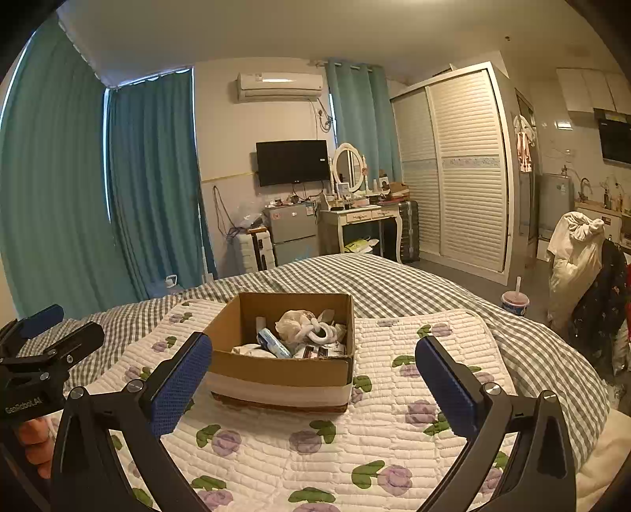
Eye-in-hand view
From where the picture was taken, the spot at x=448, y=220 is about 2.23 m away.
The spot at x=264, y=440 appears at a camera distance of 0.25 m.
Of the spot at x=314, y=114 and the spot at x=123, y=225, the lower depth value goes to the spot at x=123, y=225.
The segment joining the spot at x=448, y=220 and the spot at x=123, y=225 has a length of 3.19 m.
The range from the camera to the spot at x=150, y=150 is 1.69 m.
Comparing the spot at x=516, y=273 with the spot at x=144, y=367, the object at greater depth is the spot at x=516, y=273.
